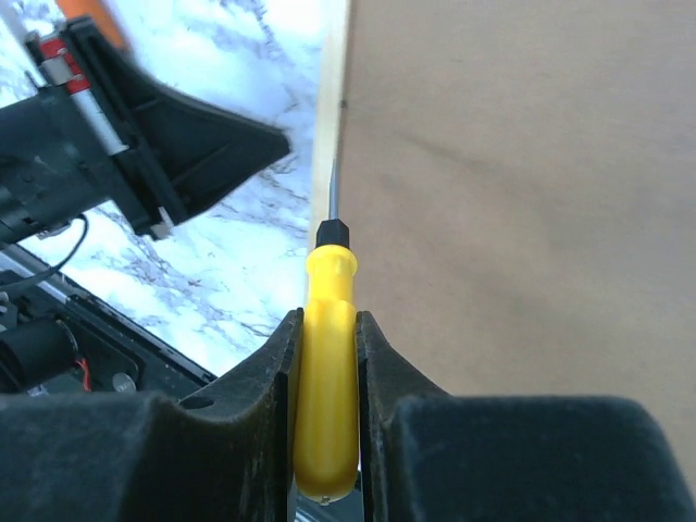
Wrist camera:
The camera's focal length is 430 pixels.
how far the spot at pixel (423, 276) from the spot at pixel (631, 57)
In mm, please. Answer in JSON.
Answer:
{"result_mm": 156}
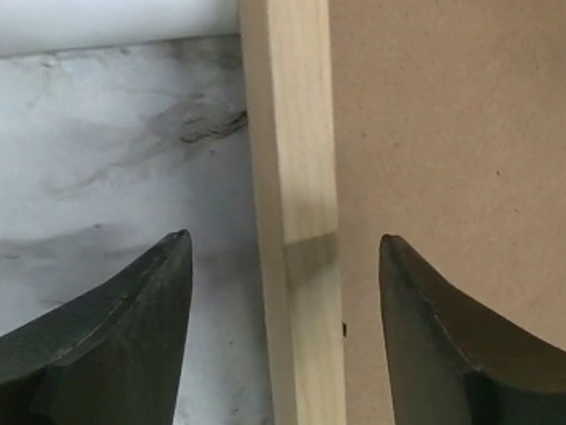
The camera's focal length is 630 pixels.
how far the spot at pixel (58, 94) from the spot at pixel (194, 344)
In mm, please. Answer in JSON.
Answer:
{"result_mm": 80}
